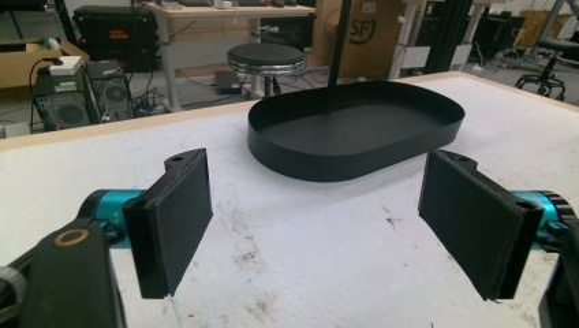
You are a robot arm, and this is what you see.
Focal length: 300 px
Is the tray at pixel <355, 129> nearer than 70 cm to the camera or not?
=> Yes
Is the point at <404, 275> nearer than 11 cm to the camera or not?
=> No
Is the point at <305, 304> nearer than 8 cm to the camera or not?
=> No
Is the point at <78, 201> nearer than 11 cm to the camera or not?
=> No
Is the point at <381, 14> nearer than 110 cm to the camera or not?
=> No
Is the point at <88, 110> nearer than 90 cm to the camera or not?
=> No
